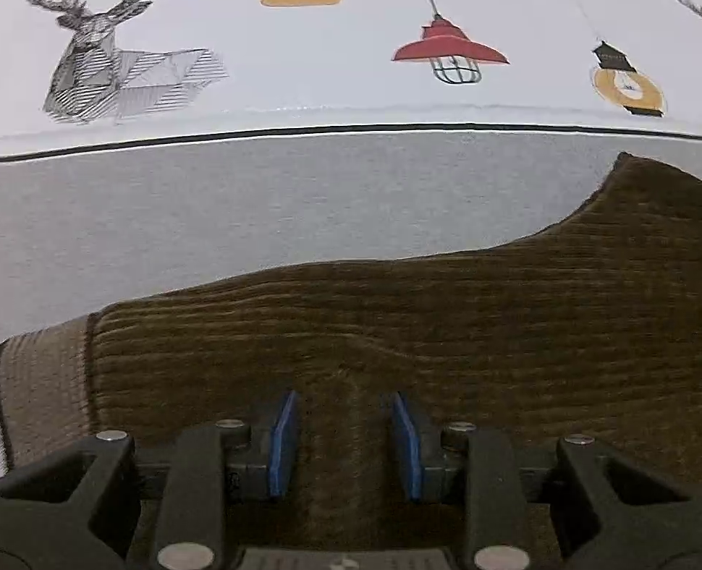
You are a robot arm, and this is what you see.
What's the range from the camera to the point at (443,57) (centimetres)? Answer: approximately 33.7 cm
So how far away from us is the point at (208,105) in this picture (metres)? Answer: approximately 0.308 m
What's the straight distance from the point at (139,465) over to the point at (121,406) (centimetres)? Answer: approximately 9.0 cm
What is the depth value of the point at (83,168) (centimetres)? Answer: approximately 28.4 cm
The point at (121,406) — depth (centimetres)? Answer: approximately 17.1 cm
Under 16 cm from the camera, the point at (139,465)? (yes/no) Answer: yes
